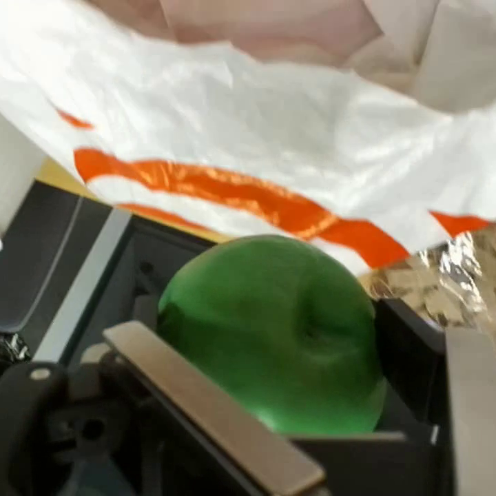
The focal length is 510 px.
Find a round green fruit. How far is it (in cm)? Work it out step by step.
Position in the image: (266, 307)
Opposite edges: (198, 257), (381, 409)
Size in pixels = √((381 − 198)² + (409 − 257)²) = 238 px
Physical size ≈ 6.9 cm
Distance from the camera = focal length × physical size / size in pixels = 510 × 6.9 / 238 = 14.8 cm
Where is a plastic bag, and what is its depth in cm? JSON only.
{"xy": [233, 140], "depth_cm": 23.7}
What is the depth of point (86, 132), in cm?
27.0
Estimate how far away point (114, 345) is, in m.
0.119
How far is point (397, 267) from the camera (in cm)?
38.5
